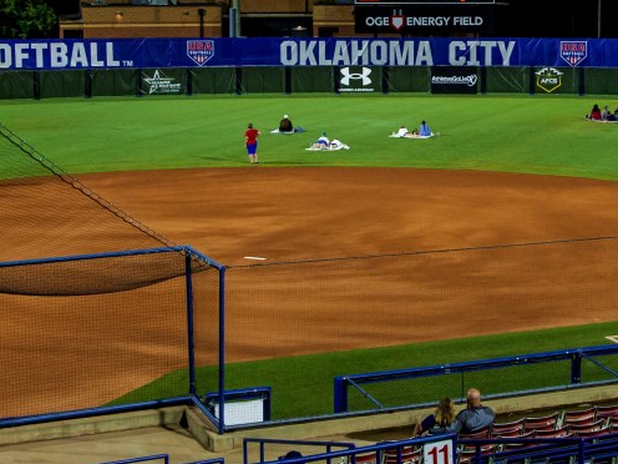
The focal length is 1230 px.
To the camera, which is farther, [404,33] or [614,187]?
[404,33]

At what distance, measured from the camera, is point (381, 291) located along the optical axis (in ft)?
97.1

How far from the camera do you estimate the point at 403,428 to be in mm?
19820

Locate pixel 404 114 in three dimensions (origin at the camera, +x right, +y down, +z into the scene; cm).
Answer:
(499, -616, 6409)

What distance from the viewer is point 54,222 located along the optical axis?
37947 millimetres

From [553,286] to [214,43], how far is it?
46.2 m

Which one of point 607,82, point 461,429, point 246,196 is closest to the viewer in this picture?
point 461,429

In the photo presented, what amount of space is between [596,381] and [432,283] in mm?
8330

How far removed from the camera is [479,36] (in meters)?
73.2

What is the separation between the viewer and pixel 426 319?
1069 inches

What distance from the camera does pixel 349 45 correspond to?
238 feet

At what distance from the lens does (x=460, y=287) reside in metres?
29.7

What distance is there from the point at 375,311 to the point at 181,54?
46919 mm

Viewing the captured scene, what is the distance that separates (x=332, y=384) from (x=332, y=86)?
51.5m

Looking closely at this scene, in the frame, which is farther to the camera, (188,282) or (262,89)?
(262,89)

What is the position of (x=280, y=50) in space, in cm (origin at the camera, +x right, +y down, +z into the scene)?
(-165, -1067, 7229)

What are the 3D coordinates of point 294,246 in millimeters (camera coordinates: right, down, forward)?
(-373, 378, 33854)

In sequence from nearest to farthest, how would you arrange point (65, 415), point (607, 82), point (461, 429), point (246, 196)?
point (461, 429)
point (65, 415)
point (246, 196)
point (607, 82)

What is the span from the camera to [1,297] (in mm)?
30428

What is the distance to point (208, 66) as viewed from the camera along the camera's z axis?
238 ft

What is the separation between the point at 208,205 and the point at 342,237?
674cm

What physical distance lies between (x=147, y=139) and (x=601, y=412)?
3996cm
